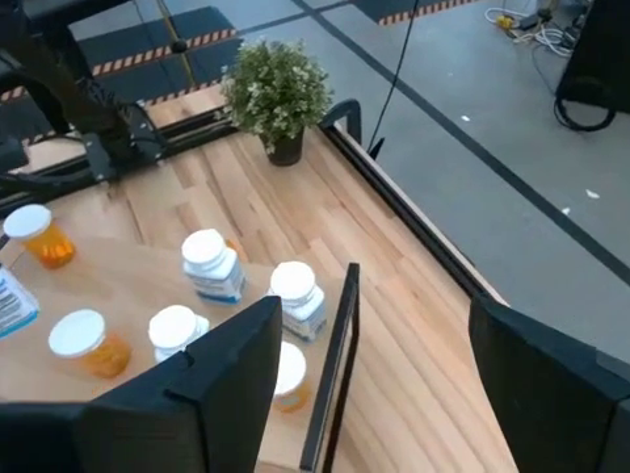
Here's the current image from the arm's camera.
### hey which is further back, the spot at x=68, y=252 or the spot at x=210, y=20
the spot at x=210, y=20

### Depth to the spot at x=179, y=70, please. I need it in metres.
about 2.55 meters

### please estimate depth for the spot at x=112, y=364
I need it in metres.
about 0.41 meters

